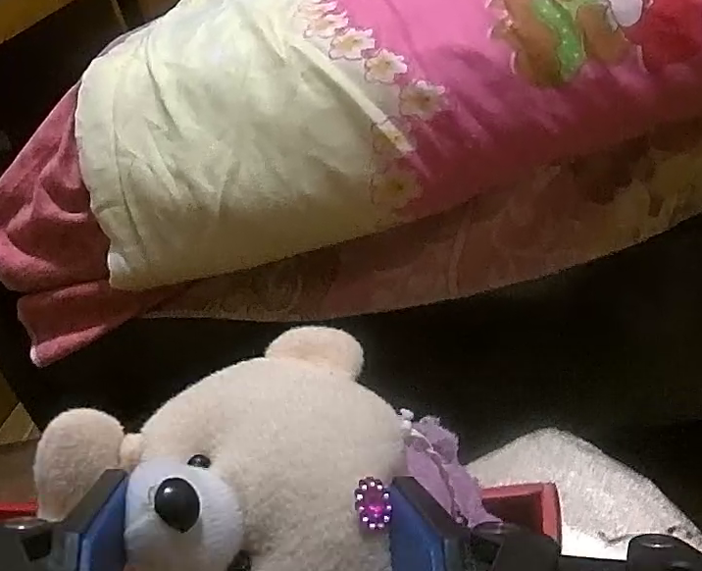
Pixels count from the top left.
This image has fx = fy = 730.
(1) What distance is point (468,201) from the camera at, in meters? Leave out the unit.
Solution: 0.370
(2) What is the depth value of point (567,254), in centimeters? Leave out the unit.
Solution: 38.2
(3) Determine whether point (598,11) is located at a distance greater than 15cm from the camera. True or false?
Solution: true
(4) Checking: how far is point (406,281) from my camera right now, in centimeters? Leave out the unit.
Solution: 39.3
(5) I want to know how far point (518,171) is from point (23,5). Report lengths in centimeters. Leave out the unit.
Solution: 97.3
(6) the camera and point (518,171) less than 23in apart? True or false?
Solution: true
